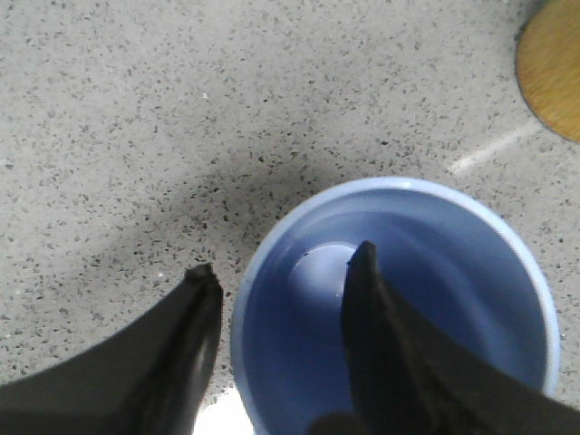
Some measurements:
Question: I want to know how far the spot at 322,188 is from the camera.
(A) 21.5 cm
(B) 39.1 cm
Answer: A

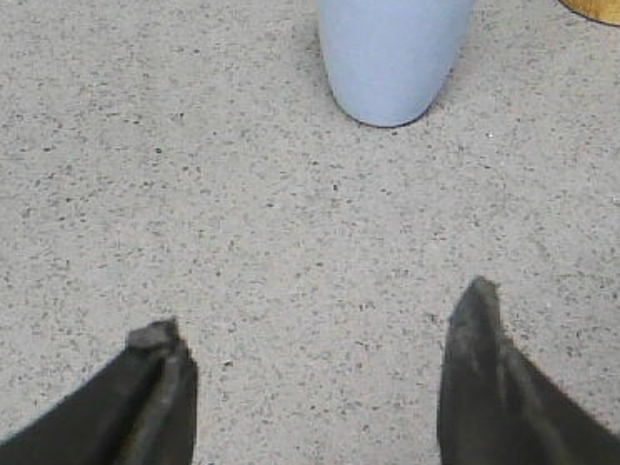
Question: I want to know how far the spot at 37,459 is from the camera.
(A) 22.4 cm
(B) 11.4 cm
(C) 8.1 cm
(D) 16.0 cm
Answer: C

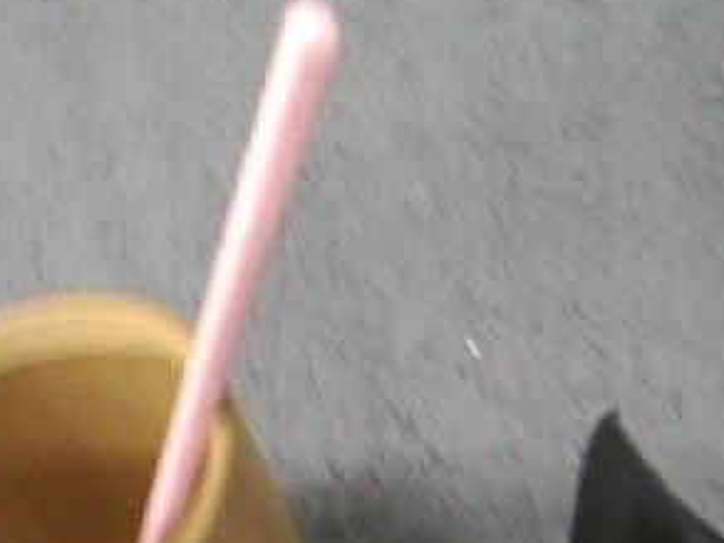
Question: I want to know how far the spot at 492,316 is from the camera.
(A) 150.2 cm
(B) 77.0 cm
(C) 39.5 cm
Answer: C

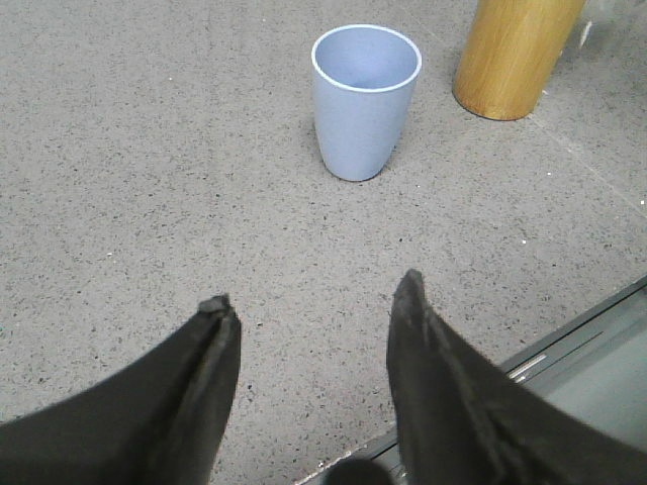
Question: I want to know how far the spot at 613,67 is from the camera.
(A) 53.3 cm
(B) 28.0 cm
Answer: A

